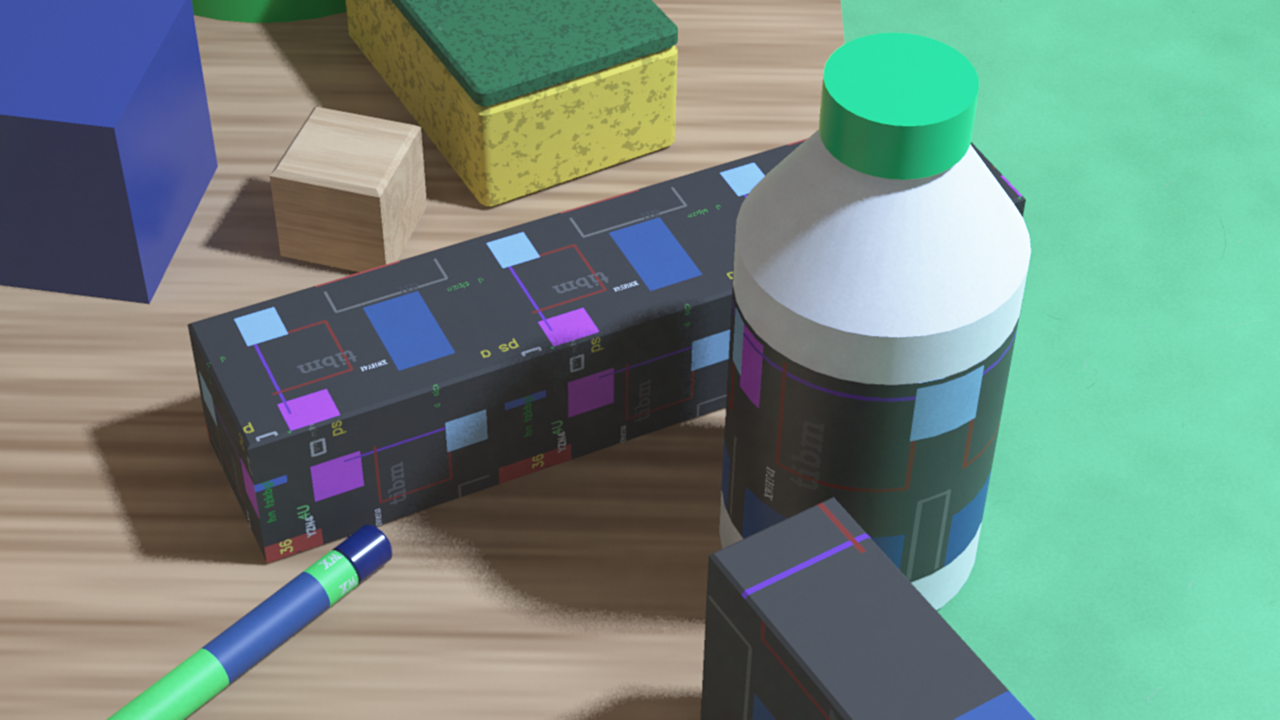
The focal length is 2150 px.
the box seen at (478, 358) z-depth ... 19 inches
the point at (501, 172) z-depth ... 23 inches
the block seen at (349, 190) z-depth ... 22 inches
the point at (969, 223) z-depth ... 17 inches
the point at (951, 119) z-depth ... 16 inches
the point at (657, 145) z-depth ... 24 inches
